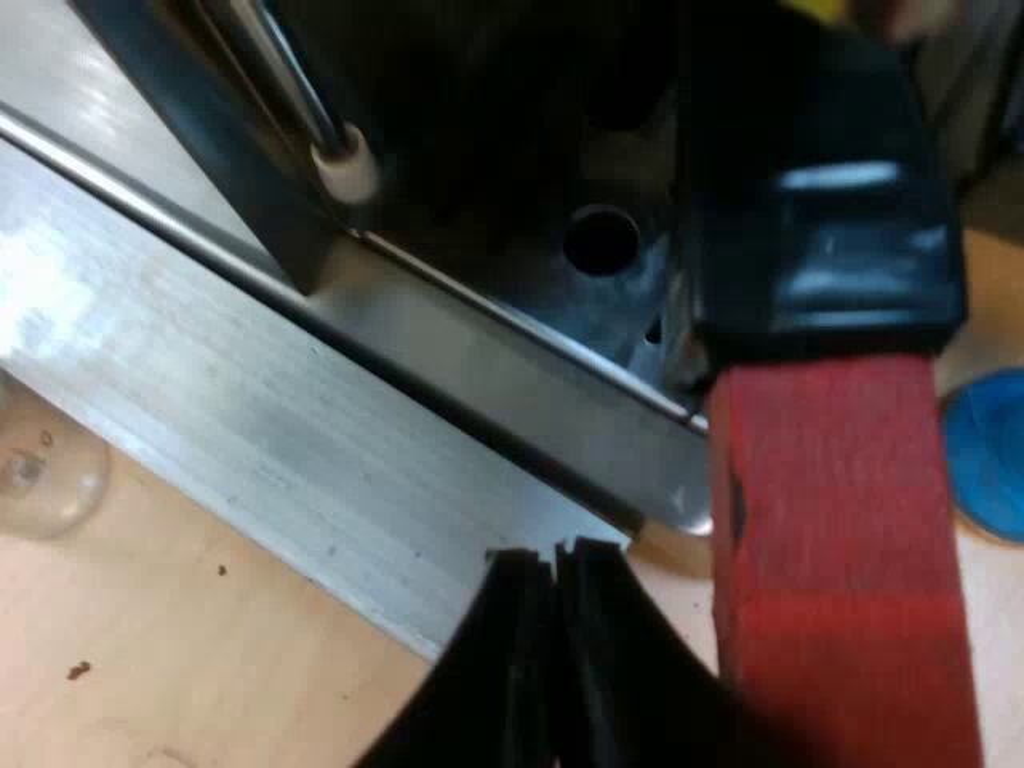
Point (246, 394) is 5.1 centimeters above the table.
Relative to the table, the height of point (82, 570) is 0.0 centimeters.
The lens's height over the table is 28.0 centimeters.
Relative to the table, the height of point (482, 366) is 5.2 centimeters.
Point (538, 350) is 5.5 centimeters above the table.
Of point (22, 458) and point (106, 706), point (106, 706) is lower.
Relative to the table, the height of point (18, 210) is 5.1 centimeters.
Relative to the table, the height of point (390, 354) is 5.0 centimeters.
